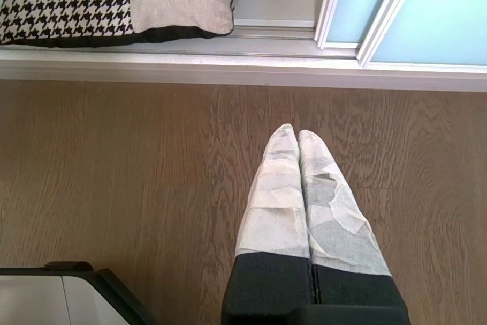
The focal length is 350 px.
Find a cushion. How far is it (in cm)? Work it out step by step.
Pixel: (75, 4)
Edges: (1, 5), (230, 5)
Apparent size = 230 - 1 = 229 px
Real size: about 39.1 cm
Depth = focal length * real size / apparent size = 350 * 39.1 / 229 = 59.8 cm
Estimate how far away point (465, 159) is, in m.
0.707
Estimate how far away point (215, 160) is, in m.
0.708
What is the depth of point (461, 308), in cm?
64.4
